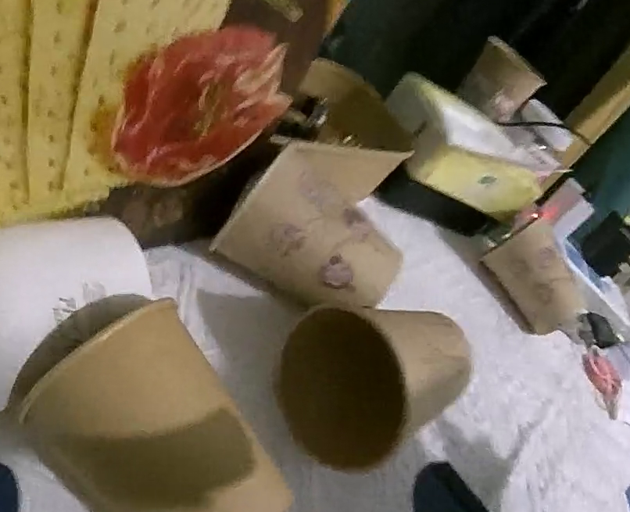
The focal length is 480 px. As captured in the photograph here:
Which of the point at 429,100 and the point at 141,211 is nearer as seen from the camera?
the point at 141,211

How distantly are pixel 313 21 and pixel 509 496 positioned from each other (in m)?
0.285

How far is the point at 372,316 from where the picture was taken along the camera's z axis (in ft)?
0.616

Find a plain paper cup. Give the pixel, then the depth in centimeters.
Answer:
(153,438), 12.8 centimeters

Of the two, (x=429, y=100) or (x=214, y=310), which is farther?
(x=429, y=100)

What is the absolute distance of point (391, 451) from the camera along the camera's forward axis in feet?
0.583

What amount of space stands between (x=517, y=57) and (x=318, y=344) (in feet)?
1.382

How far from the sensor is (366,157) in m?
0.312

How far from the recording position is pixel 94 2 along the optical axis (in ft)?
0.377

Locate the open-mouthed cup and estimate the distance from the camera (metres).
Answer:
[368,395], 0.218 metres

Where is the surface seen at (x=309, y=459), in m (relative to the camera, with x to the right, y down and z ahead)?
(0.000, 0.094, 0.210)

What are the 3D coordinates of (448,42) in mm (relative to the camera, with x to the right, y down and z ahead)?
(315, -479, 979)

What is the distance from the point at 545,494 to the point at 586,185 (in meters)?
0.835

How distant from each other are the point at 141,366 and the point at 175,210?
0.108 meters

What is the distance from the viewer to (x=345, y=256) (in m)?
0.234

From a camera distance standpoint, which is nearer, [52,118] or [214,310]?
[52,118]

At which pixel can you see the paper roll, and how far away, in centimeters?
[20, 297], 12.5 centimeters

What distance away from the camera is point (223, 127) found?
0.198 metres

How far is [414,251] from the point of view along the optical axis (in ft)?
1.194

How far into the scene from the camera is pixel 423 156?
1.142 feet
